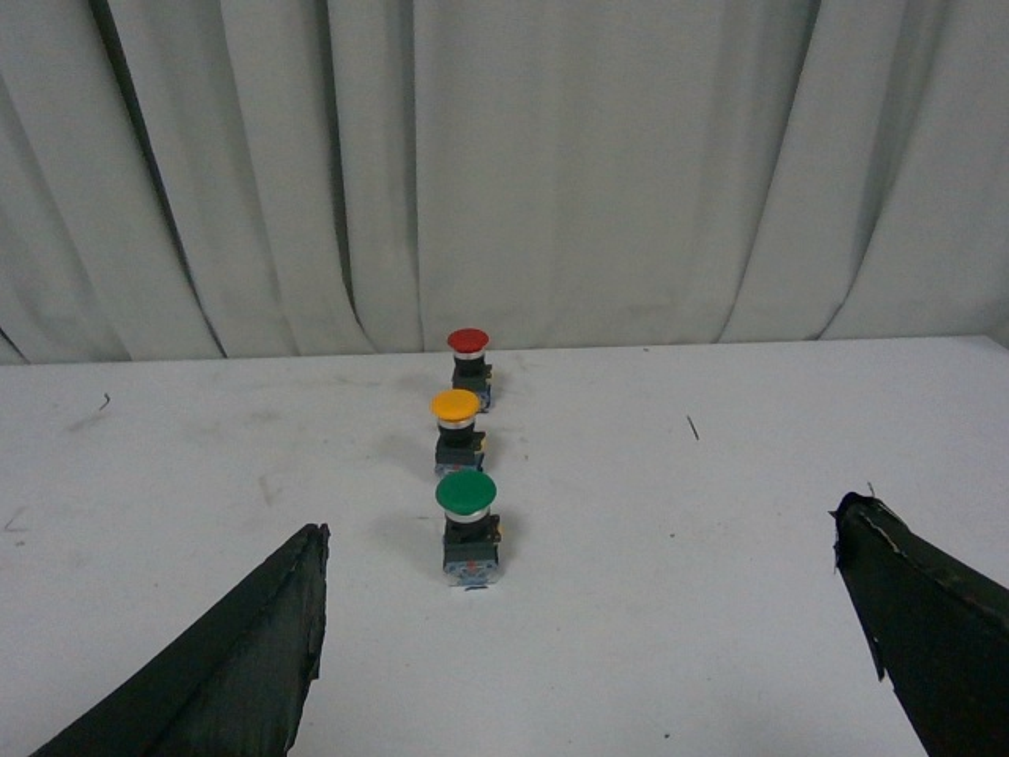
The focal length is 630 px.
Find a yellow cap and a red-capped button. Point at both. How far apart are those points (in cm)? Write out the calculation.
Yellow cap: at (453, 406), depth: about 48.8 cm
Red-capped button: at (467, 339), depth: about 57.8 cm
Gap across the image: about 5.8 cm
Depth gap = 57.8 - 48.8 = 9.0 cm
Straight-line distance = sqrt(gap across the image^2 + depth gap^2) = sqrt(5.8^2 + 9.0^2) = 10.7 cm
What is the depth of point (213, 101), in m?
0.550
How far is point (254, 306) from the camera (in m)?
0.669
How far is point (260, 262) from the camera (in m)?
0.637
